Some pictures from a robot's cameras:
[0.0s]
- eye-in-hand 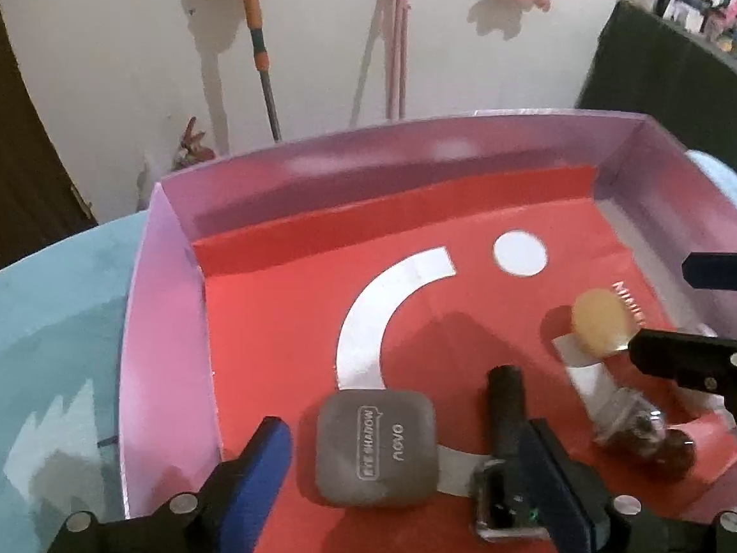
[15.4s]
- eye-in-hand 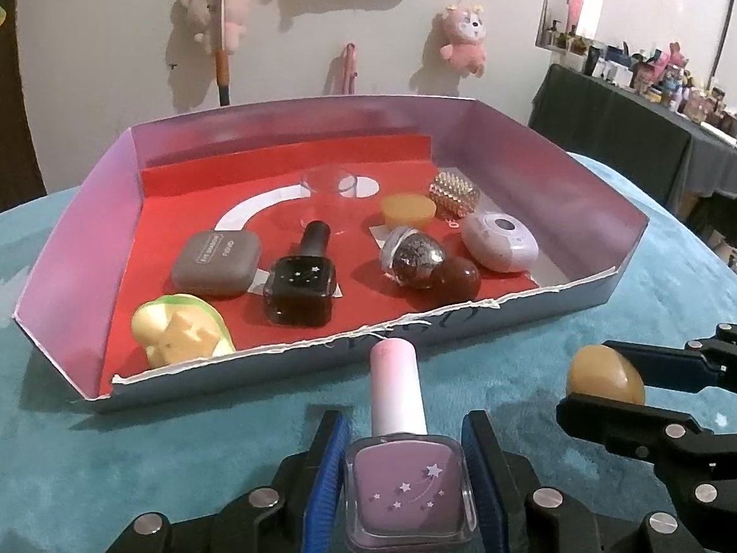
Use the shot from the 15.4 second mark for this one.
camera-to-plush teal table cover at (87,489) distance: 118 mm.
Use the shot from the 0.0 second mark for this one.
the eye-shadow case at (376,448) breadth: 48 mm.
